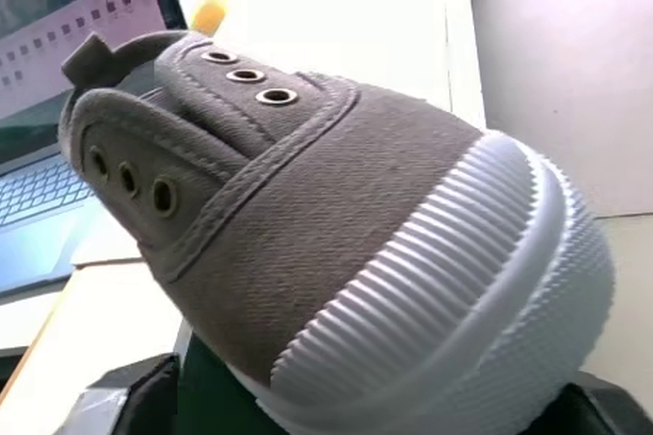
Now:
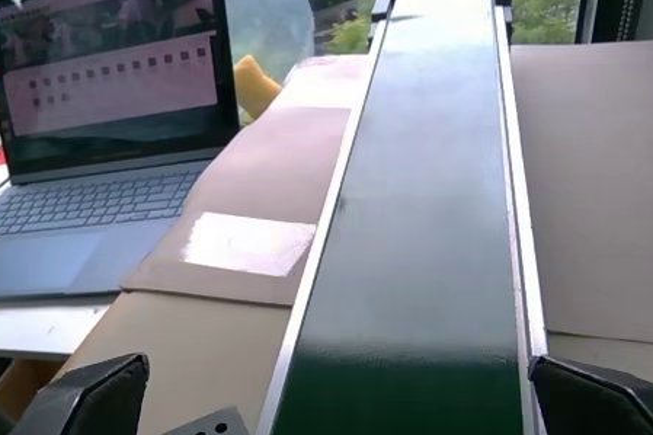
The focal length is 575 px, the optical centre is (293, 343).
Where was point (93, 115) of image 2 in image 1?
[51, 87]
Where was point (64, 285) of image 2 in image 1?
[45, 272]
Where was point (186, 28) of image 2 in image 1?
out of view
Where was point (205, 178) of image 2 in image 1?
hidden
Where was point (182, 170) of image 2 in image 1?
hidden
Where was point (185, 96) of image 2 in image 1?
hidden
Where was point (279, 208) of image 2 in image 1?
hidden
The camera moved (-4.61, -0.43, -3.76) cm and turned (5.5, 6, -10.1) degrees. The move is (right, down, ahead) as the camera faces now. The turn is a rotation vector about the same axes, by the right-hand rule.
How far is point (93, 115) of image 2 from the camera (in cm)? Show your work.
Same point in image 1: (51, 87)
Lens distortion: small
Corrected for the turn = (51, 87) rotated by (-5.5, -6, 10.1) degrees = (34, 97)
Shift in x = 34 − 93 = -59 px
Pixels from centre = 34 − 293 = -259 px
Depth = (focal length × move right − pixels from centre × move ahead) / shift = (575 × (-4.61) − (-259) × (-3.76)) / (-59) = (-2650.75 − 973.84) / (-59) = -3624.59 / (-59) = 61.4 cm
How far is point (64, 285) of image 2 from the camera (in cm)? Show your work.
Same point in image 1: (45, 272)
Lens distortion: small
Corrected for the turn = (45, 272) rotated by (-5.5, -6, 10.1) degrees = (-14, 276)
Shift in x = -14 − 64 = -78 px
Pixels from centre = -14 − 293 = -307 px
Depth = (focal length × move right − pixels from centre × move ahead) / shift = (575 × (-4.61) − (-307) × (-3.76)) / (-78) = (-2650.75 − 1154.32) / (-78) = -3805.07 / (-78) = 48.8 cm
